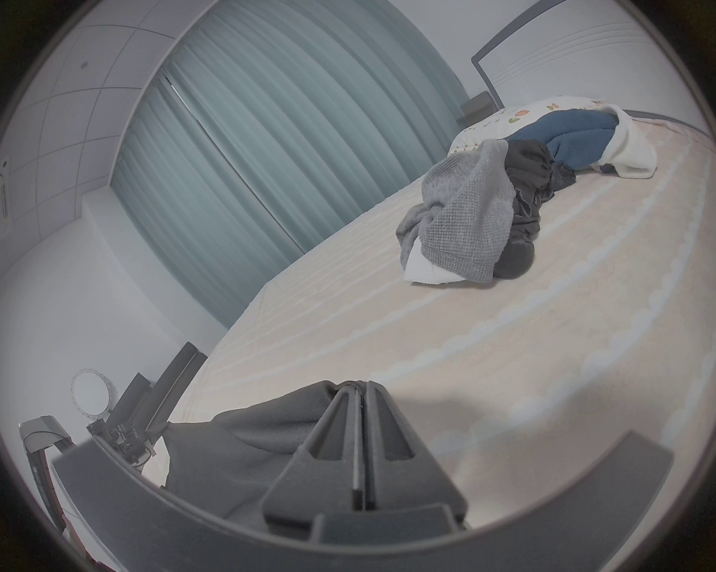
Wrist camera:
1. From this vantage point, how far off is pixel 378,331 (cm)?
approximately 24.5 cm
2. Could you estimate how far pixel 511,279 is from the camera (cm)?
approximately 17.0 cm
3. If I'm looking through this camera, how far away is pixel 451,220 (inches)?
approximately 7.0 in
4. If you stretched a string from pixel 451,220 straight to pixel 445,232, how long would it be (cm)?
approximately 1.4 cm
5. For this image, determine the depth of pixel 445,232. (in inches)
approximately 7.2 in
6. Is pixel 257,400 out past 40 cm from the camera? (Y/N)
N
